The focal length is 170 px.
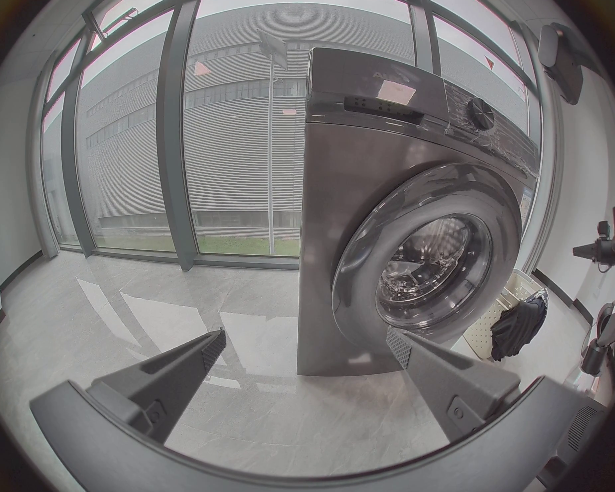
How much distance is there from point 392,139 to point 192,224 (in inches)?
48.80

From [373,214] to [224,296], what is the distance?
2.951 ft

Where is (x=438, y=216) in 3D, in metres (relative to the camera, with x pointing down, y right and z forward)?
(-0.050, 0.218, 0.246)

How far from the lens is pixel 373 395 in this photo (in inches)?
18.13

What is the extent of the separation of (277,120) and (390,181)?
2.791ft

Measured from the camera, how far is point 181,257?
3.255ft

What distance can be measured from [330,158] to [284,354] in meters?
0.68

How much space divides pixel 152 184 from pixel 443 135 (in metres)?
1.45

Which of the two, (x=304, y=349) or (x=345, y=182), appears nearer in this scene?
(x=345, y=182)

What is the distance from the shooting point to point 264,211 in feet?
3.37

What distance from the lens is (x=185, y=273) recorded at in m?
1.01

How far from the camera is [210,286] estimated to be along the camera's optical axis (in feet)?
3.04

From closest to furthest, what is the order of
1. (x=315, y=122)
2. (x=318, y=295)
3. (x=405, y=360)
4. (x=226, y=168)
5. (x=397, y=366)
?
(x=405, y=360) → (x=315, y=122) → (x=318, y=295) → (x=397, y=366) → (x=226, y=168)

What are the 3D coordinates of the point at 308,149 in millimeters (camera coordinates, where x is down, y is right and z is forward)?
(-135, 2, 224)

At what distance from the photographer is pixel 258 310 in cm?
80.6

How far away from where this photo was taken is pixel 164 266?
3.443ft

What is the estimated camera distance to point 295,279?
1.05m

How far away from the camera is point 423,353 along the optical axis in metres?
0.06

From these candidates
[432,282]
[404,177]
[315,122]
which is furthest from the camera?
[432,282]

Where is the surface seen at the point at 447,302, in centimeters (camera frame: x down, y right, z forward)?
(15.4, 37.9, 38.0)

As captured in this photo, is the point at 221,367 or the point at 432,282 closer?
the point at 432,282

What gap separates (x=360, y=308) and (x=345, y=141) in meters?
0.29

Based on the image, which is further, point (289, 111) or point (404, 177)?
point (289, 111)
